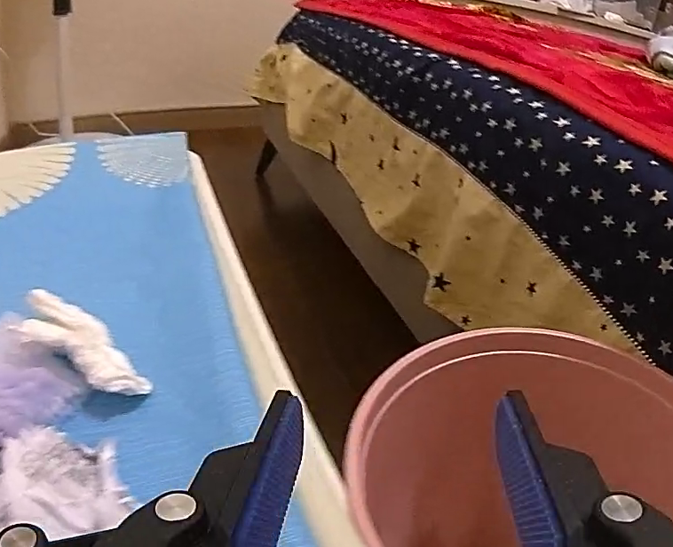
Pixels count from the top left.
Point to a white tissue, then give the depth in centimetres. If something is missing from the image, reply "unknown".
(80, 341), 26.4cm

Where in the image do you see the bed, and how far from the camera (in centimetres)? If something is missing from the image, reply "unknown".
(667, 237), 31.4cm

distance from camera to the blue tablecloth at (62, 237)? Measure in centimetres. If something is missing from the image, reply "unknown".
About 40.4cm.

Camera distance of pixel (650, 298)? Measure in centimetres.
About 33.2cm.

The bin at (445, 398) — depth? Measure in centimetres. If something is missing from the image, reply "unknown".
About 35.1cm.

